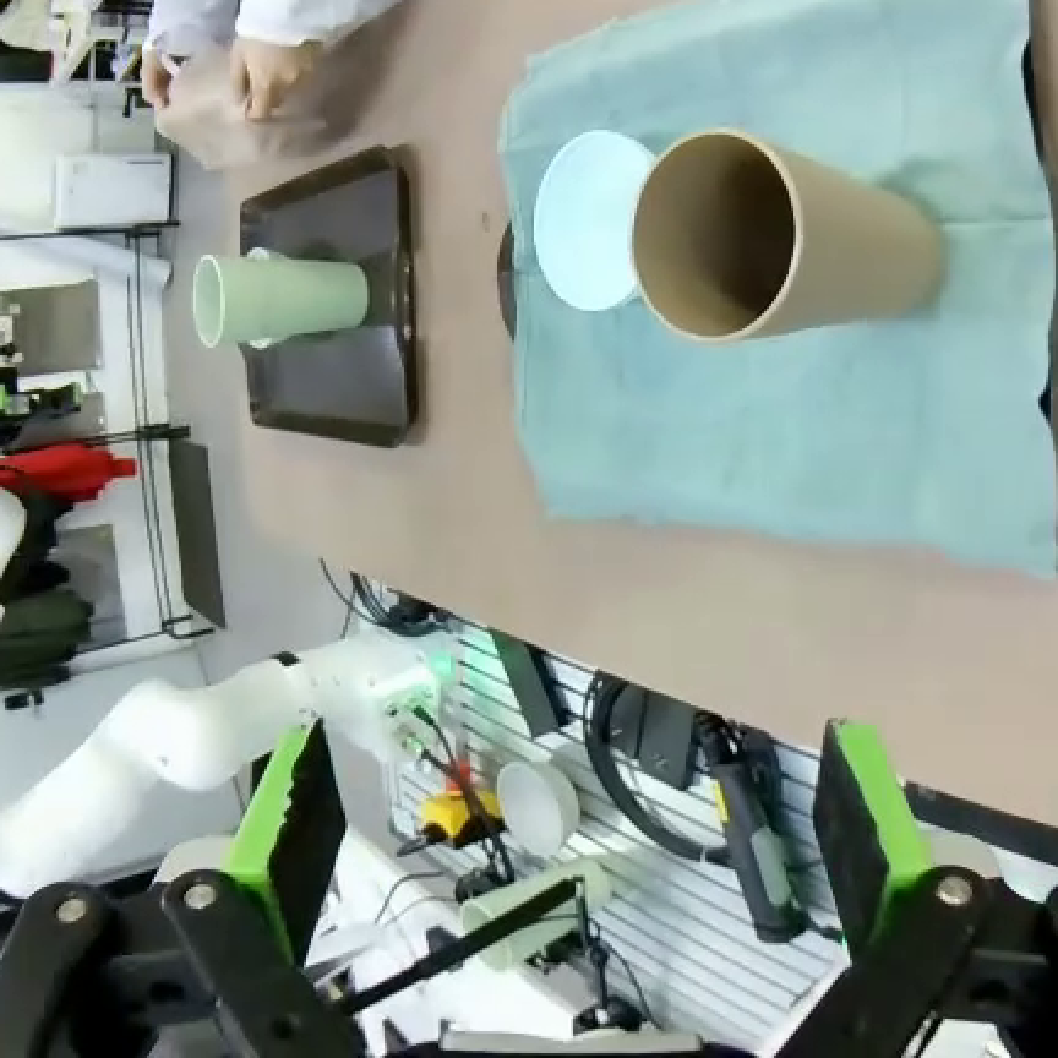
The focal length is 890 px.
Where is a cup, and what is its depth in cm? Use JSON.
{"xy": [757, 238], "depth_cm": 42.4}
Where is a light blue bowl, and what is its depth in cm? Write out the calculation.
Position in the image: (589, 194)
Edge pixels: (578, 306), (601, 132)
Span in the image = √((601 - 578)² + (306 - 132)²) = 176 px
True span ≈ 11.2 cm
Depth = focal length × true span / span in the image = 890 × 11.2 / 176 = 56.6 cm
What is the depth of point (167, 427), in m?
4.135
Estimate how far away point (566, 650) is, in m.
0.709
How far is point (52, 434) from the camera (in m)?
3.800
